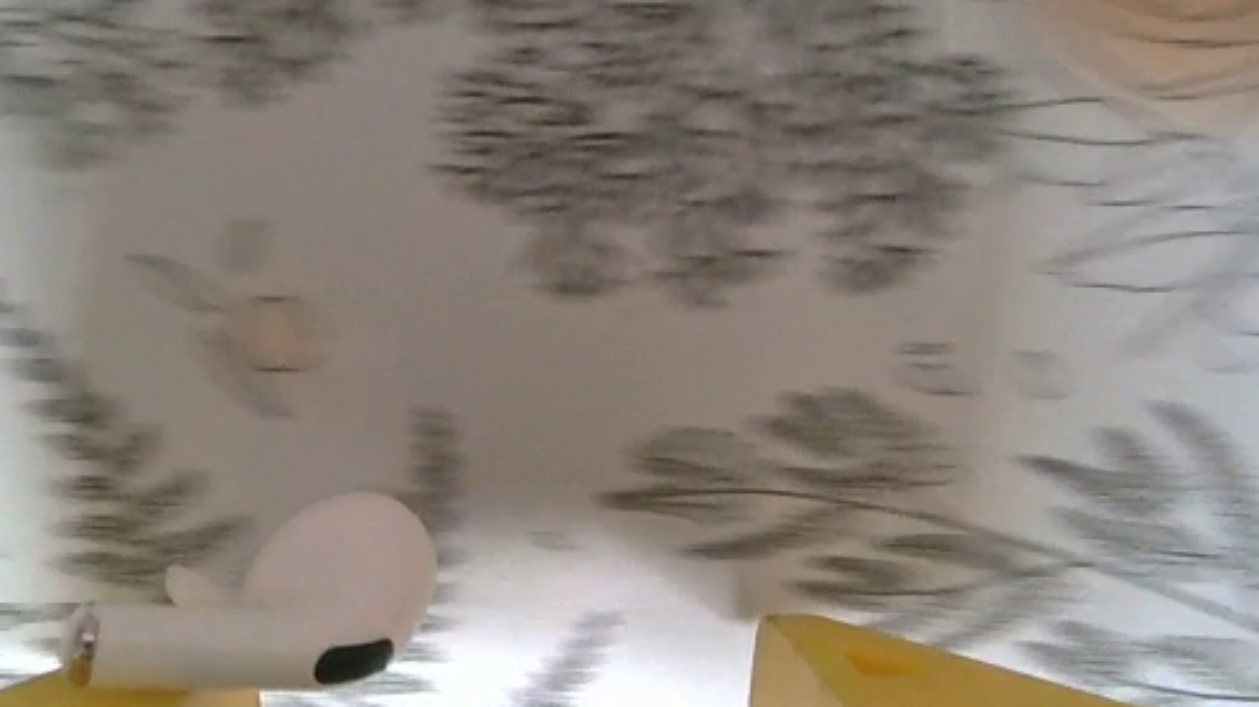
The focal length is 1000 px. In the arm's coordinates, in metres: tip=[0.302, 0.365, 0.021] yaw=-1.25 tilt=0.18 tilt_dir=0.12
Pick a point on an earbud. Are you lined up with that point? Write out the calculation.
Earbud: at (265, 611)
Going straight down, the gripper lands at: (504, 622)
Error right in the picture ≈ -0.020 m
Error up in the picture ≈ 0.013 m
Picture right, in the arm's axes = (cos(yaw), sin(yaw)) = (cos(-1.25), sin(-1.25)) = (0.315, -0.949)
Picture up, in the arm's axes = (-sin(yaw), cos(yaw)) = (0.949, 0.315)
Move = error right × picture right + error up × picture up = -0.020 × (0.315, -0.949) + 0.013 × (0.949, 0.315) = (0.006, 0.023) m
New position = tip + move = (0.302, 0.365) + (0.006, 0.023) = (0.308, 0.388) m
Length of the move = √(0.006² + 0.023²) = 0.024 m
Lined up (within 0.02 m)? 0.024 ≥ 0.02, so no
